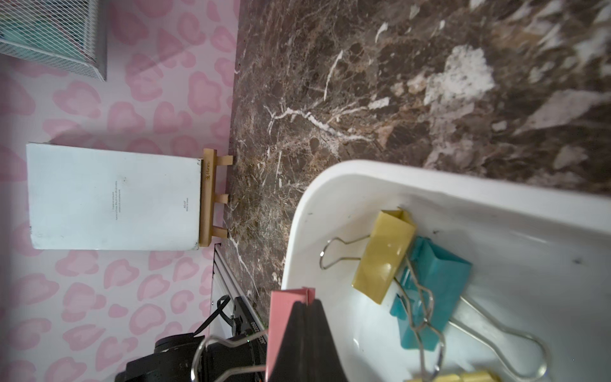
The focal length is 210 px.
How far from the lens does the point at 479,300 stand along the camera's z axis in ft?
0.334

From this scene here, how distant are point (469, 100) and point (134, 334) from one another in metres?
0.724

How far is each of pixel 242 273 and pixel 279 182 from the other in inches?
7.96

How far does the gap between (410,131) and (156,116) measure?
523 millimetres

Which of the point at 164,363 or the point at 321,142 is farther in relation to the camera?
the point at 164,363

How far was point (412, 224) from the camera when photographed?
114mm

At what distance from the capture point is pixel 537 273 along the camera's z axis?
0.284 ft

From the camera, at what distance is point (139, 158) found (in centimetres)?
38.6

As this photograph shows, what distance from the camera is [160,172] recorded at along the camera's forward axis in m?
0.398

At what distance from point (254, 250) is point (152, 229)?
0.710 feet

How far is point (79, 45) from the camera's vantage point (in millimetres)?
317

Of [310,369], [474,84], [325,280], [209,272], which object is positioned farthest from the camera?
[209,272]

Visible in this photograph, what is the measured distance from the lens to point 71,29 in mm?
311

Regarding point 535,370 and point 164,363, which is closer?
point 535,370

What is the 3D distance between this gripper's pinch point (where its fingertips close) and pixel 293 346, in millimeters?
29

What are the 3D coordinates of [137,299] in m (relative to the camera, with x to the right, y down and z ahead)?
(-0.386, 0.235, 0.499)

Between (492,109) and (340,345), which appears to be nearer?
(492,109)

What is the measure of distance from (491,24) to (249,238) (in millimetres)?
360

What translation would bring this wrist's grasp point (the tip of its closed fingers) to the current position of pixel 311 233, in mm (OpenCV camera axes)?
(5, -27, 34)

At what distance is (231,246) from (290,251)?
1.196 ft

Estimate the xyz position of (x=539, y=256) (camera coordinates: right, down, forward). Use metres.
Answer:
(0.096, 0.025, 0.086)

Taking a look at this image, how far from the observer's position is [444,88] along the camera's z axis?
0.123m

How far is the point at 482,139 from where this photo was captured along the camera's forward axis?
107mm

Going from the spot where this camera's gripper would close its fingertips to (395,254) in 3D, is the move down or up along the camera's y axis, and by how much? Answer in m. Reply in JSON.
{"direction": "up", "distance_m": 0.018}

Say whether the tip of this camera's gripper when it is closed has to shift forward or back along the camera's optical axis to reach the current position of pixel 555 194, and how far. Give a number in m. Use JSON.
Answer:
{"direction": "back", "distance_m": 0.052}

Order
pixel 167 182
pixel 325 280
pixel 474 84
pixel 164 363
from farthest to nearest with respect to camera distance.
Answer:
pixel 167 182, pixel 164 363, pixel 325 280, pixel 474 84

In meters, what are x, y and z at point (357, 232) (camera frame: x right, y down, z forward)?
(0.037, 0.025, 0.144)
